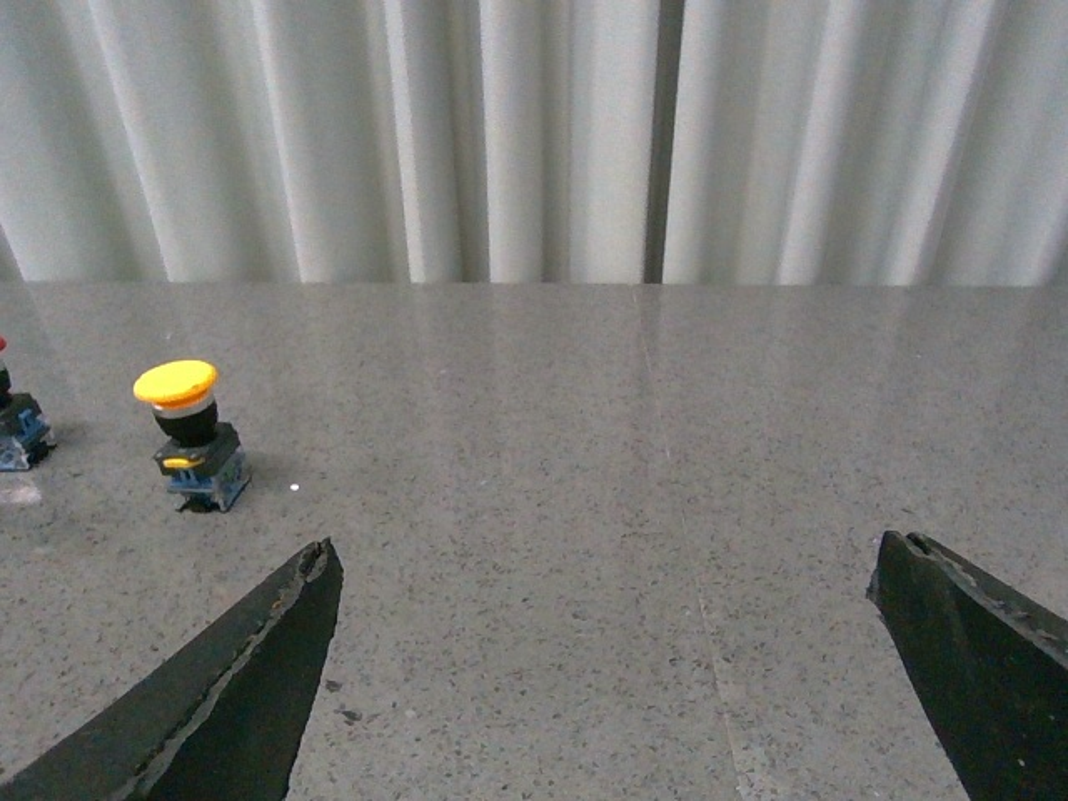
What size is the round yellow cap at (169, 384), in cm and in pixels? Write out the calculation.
Actual size ≈ 4.0 cm
Edges: (134, 384), (212, 384)
Size in the image = 212 - 134 = 78 px
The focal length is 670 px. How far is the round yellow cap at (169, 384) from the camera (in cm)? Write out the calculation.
Distance = focal length * actual size / size in the image = 670 * 4.0 / 78 = 34.4 cm
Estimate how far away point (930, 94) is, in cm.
59.1
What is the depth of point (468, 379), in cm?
49.6
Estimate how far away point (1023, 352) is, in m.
0.530
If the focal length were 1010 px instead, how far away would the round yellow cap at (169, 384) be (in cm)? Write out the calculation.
Distance = focal length * actual size / size in the image = 1010 * 4.0 / 78 = 51.8 cm
